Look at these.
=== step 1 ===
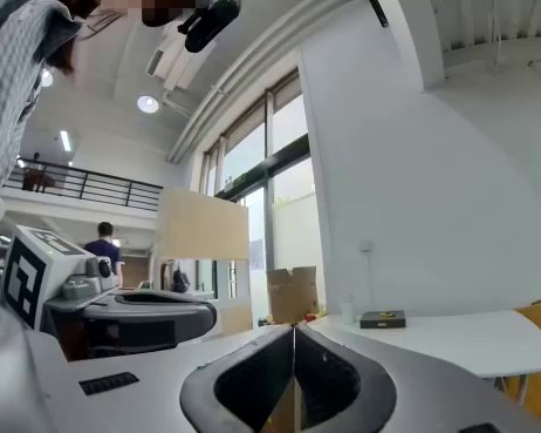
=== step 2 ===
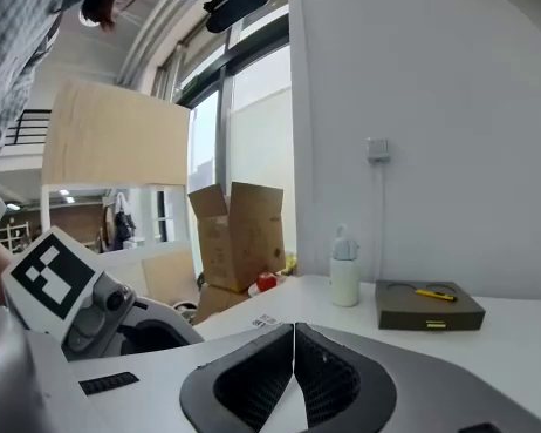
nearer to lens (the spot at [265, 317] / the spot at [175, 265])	The spot at [265, 317]
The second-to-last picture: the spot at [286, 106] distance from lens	9.1 ft
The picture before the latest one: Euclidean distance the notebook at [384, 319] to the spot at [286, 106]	10.5 ft
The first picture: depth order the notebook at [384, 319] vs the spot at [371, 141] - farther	The spot at [371, 141]
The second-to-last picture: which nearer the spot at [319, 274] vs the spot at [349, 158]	The spot at [349, 158]
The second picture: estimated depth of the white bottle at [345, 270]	1.3 ft
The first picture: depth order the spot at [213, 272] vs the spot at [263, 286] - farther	The spot at [213, 272]
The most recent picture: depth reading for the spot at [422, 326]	0.8 ft
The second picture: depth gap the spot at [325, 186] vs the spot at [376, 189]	0.4 ft
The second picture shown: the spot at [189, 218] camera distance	4.7 ft
